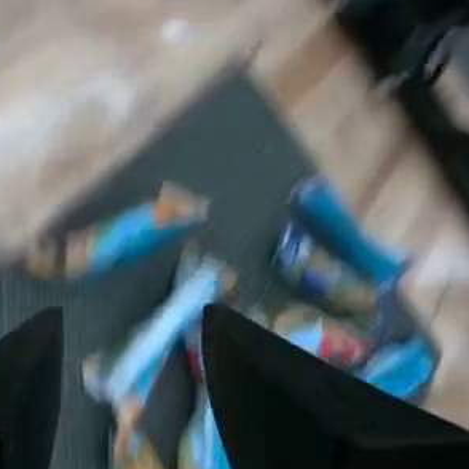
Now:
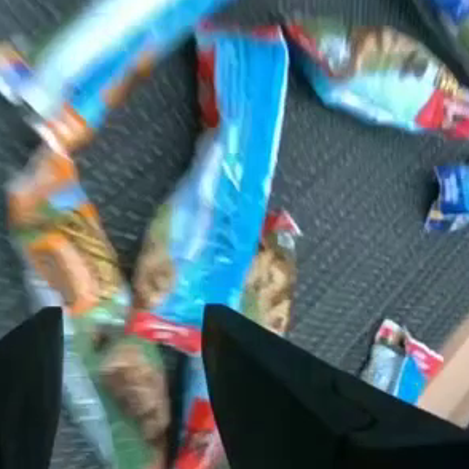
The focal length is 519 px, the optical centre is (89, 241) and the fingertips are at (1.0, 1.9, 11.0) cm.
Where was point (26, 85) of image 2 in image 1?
[109, 383]
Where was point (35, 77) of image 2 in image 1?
[113, 376]
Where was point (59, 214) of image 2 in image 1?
[134, 453]
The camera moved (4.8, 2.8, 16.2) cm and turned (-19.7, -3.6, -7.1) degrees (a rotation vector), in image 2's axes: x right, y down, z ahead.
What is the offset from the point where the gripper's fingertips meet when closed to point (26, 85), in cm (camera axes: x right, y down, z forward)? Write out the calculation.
Same point in image 1: (109, 383)
Lens distortion: small
Without the rotation = (109, 383) rotated by (19.7, 3.6, 7.1) degrees = (135, 205)
Shift in y = 205 − 85 = 120 px
Pixels from centre = 205 − 241 = -36 px
Depth = (focal length × move down − pixels from centre × move ahead) ÷ shift = (519 × 2.8 − (-36) × 16.2) ÷ 120 = (1453.2 − (-583.2)) ÷ 120 = 2036.4 ÷ 120 = 17.0 cm
Right of the camera = (x − centre x) × depth ÷ focal length = (26 − 89) × 17.0 ÷ 519 = -2.1 cm
Down from the camera = (y − centre y) × depth ÷ focal length = (85 − 241) × 17.0 ÷ 519 = -5.1 cm
From the fingertips = (right, down, depth) − fingertips = (-2.1, -5.1, 17.0) − (1.0, 1.9, 11.0) = (-3.1, -7.0, 6.0) cm
Would closing now pinch that exact spot? no
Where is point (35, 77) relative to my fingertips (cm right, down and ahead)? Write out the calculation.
Same point in image 1: (113, 376)
Lens distortion: small
Without the rotation = (113, 376) rotated by (19.7, 3.6, 7.1) degrees = (139, 199)
Shift in y = 199 − 77 = 122 px
Pixels from centre = 199 − 241 = -42 px
Depth = (focal length × move down − pixels from centre × move ahead) ÷ shift = (519 × 2.8 − (-42) × 16.2) ÷ 122 = (1453.2 − (-680.4)) ÷ 122 = 2133.6 ÷ 122 = 17.5 cm
Right of the camera = (x − centre x) × depth ÷ focal length = (35 − 89) × 17.5 ÷ 519 = -1.8 cm
Down from the camera = (y − centre y) × depth ÷ focal length = (77 − 241) × 17.5 ÷ 519 = -5.5 cm
From the fingertips = (right, down, depth) − fingertips = (-1.8, -5.5, 17.5) − (1.0, 1.9, 11.0) = (-2.8, -7.4, 6.5) cm
Would closing now pinch that exact spot? no
